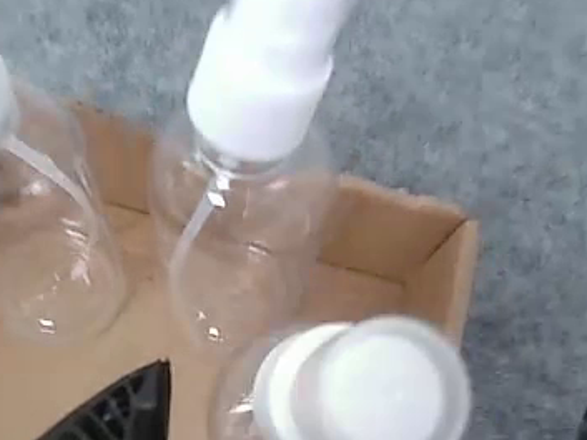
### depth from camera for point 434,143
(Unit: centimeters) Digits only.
35.2

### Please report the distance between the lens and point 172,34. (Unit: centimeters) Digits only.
36.3

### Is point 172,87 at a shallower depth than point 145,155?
no

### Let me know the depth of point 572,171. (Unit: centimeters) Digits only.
35.1

